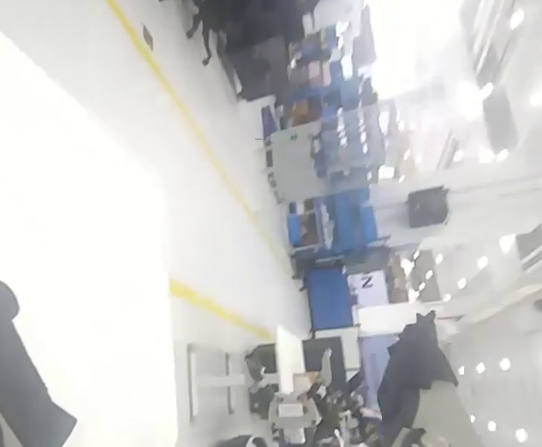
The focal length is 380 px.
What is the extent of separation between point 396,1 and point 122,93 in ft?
13.772

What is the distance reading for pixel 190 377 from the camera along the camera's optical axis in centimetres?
220.4

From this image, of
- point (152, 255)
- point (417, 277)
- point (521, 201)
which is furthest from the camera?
point (417, 277)

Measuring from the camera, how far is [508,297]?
6066 millimetres

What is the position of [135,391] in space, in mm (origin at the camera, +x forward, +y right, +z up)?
(578, -232, -288)

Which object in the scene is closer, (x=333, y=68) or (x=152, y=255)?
(x=152, y=255)

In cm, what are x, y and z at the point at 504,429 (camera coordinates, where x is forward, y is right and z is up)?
(560.7, 340.4, -309.3)

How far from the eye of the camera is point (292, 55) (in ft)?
17.189

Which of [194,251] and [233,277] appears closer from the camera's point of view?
[194,251]

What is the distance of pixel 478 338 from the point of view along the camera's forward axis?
21.567 ft

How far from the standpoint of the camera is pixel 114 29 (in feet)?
8.236

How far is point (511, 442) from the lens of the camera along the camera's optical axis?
17.831 ft

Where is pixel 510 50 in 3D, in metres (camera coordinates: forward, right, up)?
(5.853, 2.876, 1.964)

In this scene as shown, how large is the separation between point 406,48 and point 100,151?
226.50 inches

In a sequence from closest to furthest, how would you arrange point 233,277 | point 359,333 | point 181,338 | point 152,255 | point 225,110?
point 152,255 → point 181,338 → point 233,277 → point 225,110 → point 359,333

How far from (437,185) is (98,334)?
5.943 meters

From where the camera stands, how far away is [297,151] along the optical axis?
19.409 ft

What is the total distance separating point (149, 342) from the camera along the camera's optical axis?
665 mm

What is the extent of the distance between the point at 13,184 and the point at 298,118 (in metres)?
5.601

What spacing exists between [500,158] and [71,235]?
20.055ft

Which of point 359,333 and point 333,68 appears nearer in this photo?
point 333,68

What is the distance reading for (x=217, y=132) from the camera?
4.210 metres

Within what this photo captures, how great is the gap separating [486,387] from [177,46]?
640.5 cm
